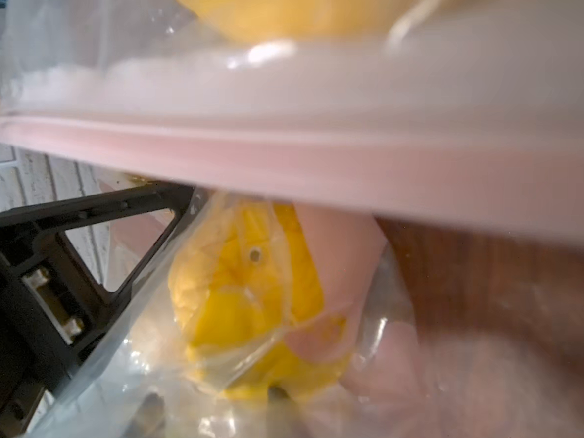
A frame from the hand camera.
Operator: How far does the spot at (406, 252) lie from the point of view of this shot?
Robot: About 4.1 inches
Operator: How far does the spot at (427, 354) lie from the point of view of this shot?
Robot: About 4.4 inches
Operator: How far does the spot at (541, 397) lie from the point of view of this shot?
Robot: About 3.7 inches
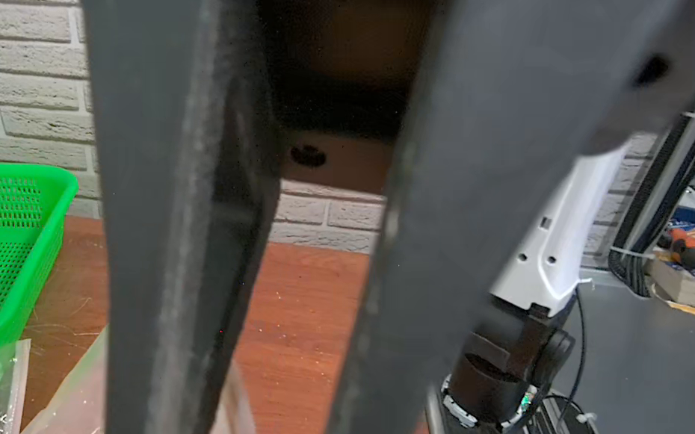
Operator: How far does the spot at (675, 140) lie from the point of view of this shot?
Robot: About 29.3 inches
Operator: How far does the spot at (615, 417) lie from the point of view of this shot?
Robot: About 22.5 inches
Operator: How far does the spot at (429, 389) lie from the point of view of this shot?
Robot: About 2.2 inches
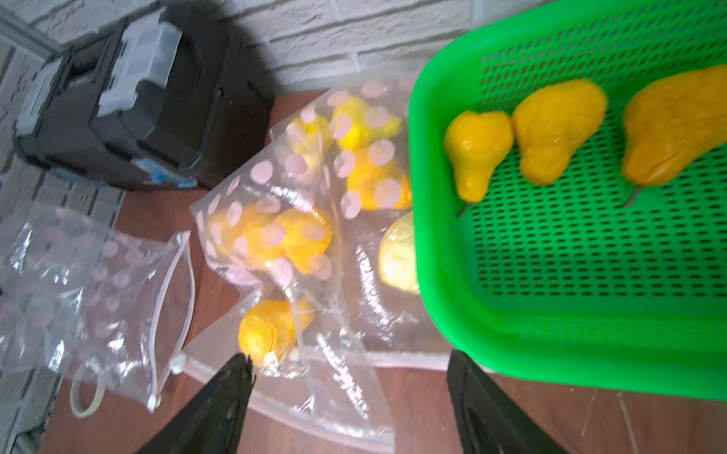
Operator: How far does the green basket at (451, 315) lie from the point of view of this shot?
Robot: About 7.4 inches
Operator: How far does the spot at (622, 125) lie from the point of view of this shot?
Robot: About 9.8 inches
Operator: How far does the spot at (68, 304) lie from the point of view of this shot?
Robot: About 16.6 inches
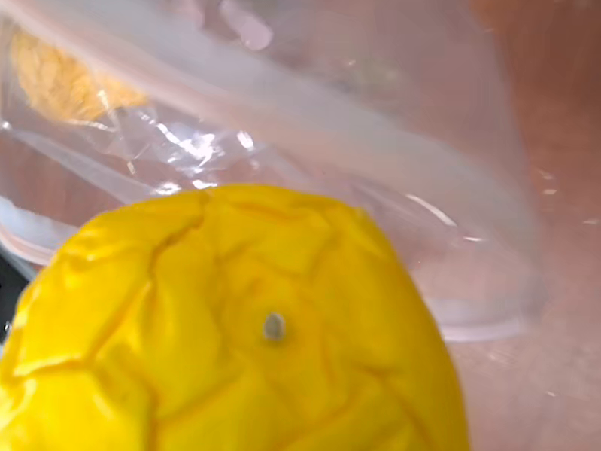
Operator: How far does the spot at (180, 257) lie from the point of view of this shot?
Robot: About 2.6 inches
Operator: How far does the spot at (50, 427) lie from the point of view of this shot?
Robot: About 2.3 inches
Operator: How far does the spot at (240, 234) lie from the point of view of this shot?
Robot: About 2.8 inches
